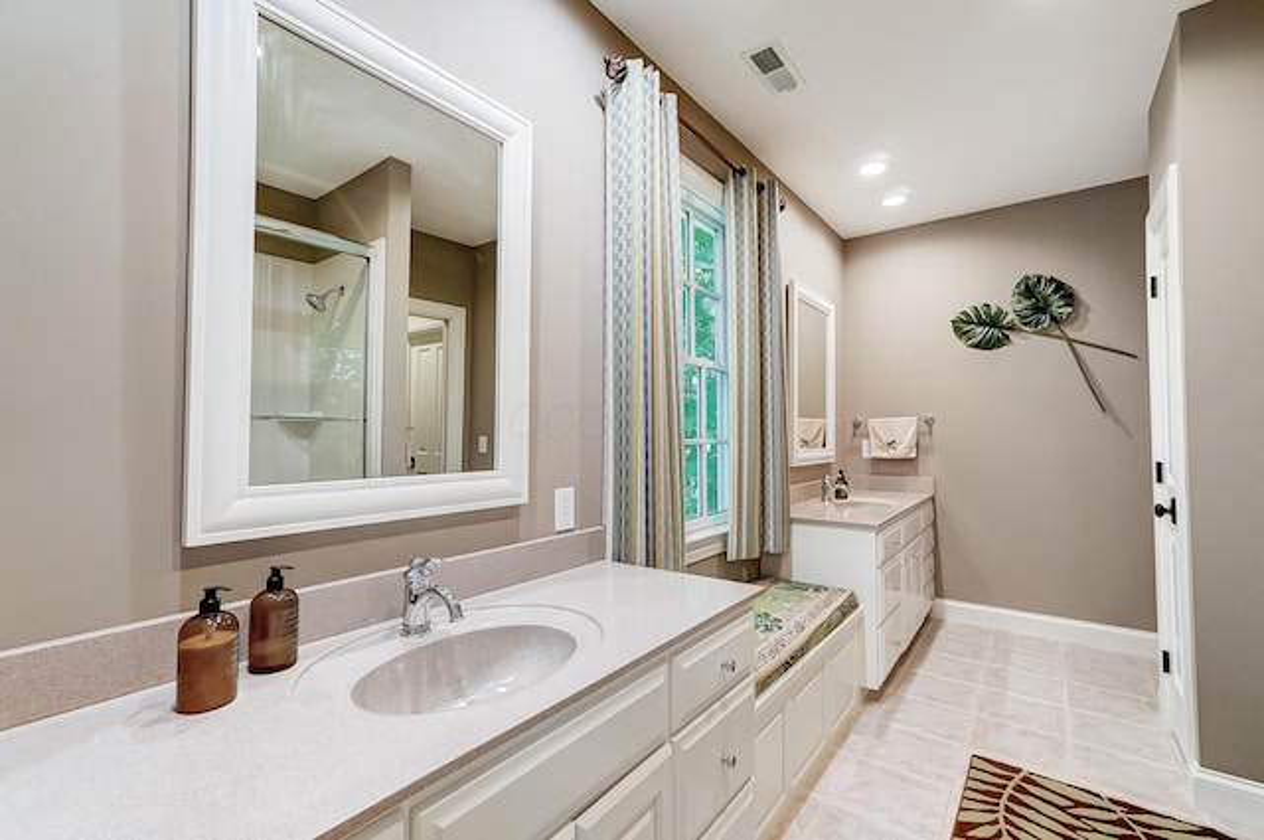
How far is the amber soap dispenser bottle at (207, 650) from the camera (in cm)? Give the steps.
Endpoints: (209, 586), (206, 712)
True span ≈ 18.8 cm
Apparent span = √((209 − 206)² + (712 − 586)²) = 126 px
Focal length ≈ 540 px
Depth = focal length × true span / apparent span = 540 × 18.8 / 126 = 80.6 cm
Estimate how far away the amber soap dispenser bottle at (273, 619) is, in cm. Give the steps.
Endpoints: (275, 565), (272, 673)
True span ≈ 18.5 cm
Apparent span = √((275 − 272)² + (673 − 565)²) = 108 px
Depth = focal length × true span / apparent span = 540 × 18.5 / 108 = 92.5 cm
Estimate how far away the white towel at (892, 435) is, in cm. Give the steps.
Endpoints: (868, 437), (917, 437)
True span ≈ 34.5 cm
Apparent span = 917 − 868 = 49 px
Depth = focal length × true span / apparent span = 540 × 34.5 / 49 = 380.2 cm
